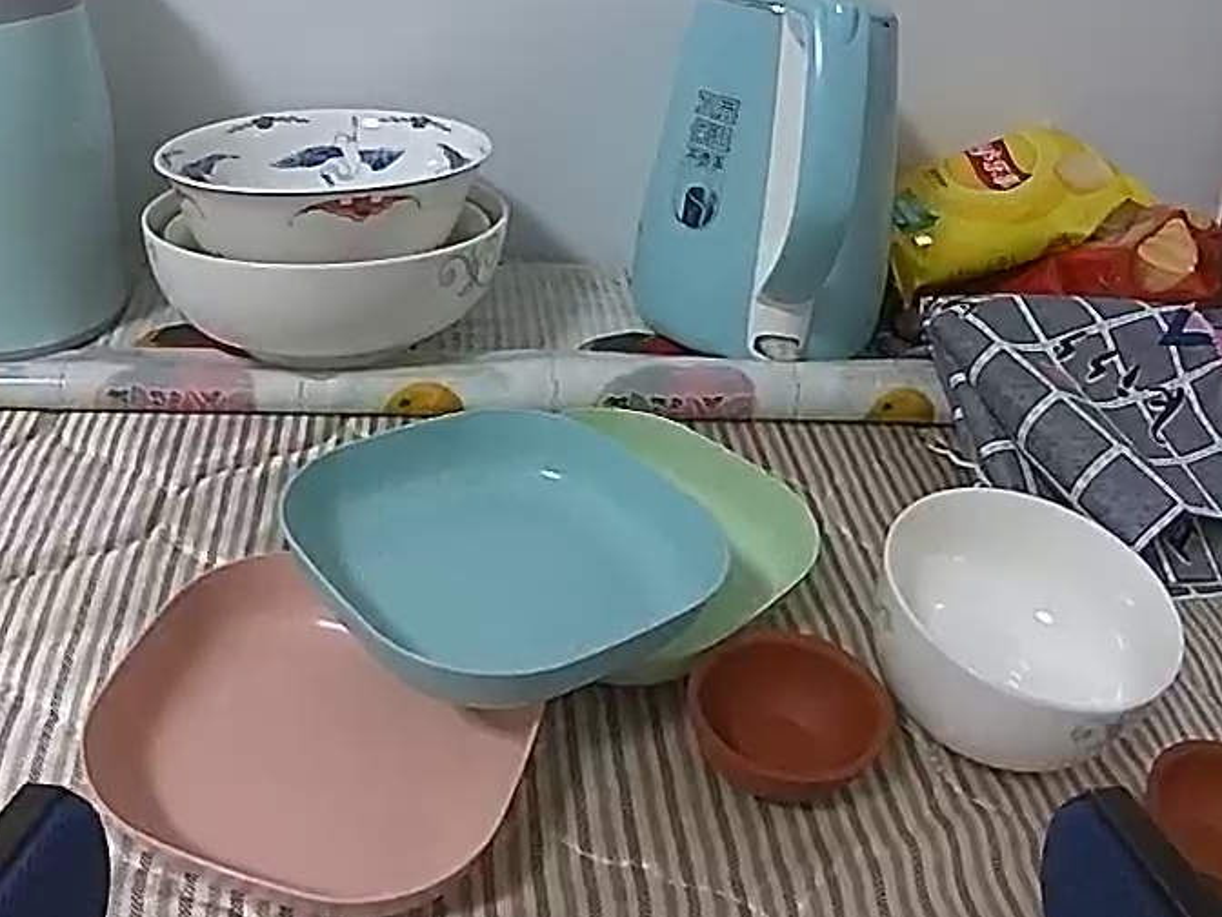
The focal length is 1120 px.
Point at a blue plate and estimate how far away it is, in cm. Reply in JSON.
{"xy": [495, 548], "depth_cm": 41.7}
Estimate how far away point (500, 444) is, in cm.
44.7
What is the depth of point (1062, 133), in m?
0.660
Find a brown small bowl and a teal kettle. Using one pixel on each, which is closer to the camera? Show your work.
Brown small bowl: at (786, 715), depth ≈ 39.7 cm
Teal kettle: at (771, 168), depth ≈ 54.6 cm
Compare the depths: 39.7 < 54.6
Closer: brown small bowl
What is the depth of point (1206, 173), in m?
0.746
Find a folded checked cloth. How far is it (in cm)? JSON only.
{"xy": [1161, 430], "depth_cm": 53.3}
